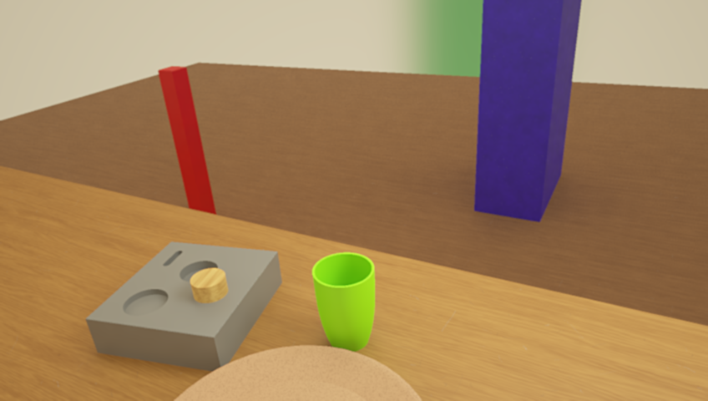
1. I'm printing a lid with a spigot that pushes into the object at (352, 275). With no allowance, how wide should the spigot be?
~6 centimeters
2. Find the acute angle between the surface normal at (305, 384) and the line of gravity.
~1°
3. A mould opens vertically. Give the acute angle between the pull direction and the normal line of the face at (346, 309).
~88°
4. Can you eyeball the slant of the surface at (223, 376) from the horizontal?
~26°
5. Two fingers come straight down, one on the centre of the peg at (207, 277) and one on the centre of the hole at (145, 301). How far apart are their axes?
~7 centimeters
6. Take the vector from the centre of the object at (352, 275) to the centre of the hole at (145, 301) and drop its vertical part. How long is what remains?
~22 centimeters
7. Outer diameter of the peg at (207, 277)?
~4 centimeters
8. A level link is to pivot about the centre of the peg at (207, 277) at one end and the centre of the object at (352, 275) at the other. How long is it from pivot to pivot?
~15 centimeters
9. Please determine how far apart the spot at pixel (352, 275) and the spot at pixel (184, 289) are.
~19 centimeters
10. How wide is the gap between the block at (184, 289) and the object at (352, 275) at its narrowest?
~8 centimeters
